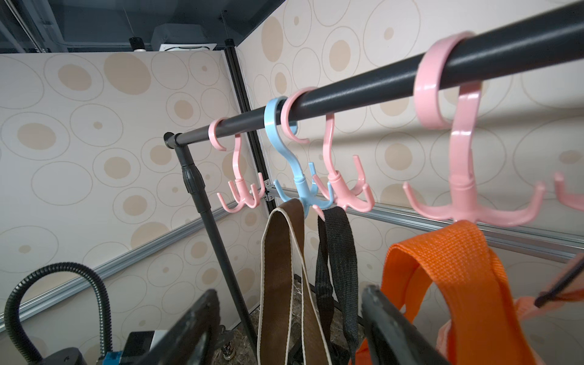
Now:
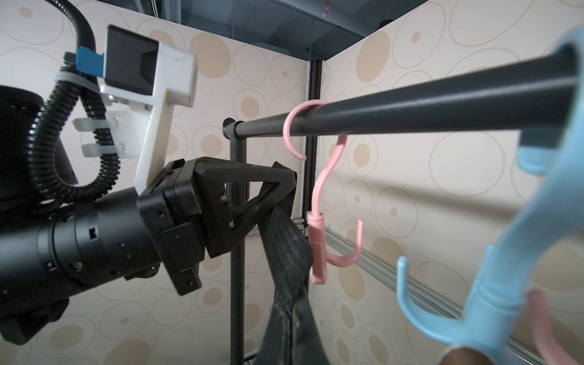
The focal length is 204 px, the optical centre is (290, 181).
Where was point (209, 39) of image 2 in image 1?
[120, 57]
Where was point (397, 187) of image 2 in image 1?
[317, 138]
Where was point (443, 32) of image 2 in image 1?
[312, 15]
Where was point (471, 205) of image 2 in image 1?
[359, 136]
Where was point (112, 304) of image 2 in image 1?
[125, 316]
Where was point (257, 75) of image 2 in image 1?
[179, 78]
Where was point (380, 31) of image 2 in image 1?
[272, 16]
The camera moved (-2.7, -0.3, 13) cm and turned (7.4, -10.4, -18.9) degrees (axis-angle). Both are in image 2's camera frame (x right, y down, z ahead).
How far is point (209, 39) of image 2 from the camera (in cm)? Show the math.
In image 1: (120, 57)
Lens distortion: small, but non-square pixels can throw off triangulation
Depth ≈ 54.1 cm
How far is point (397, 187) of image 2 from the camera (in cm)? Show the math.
In image 1: (317, 138)
Lens distortion: small
Without the rotation = (317, 138) rotated by (-7.4, 10.4, 18.9) degrees = (363, 181)
Parallax in x = 363 − 397 = -34 px
Pixels from centre = 363 − 290 = 73 px
Depth = (focal length × move right − pixels from centre × move ahead) / parallax = (204 × (-2.7) − 73 × 13) / (-34) = (-550.8 − 949) / (-34) = -1499.8 / (-34) = 44.1 cm
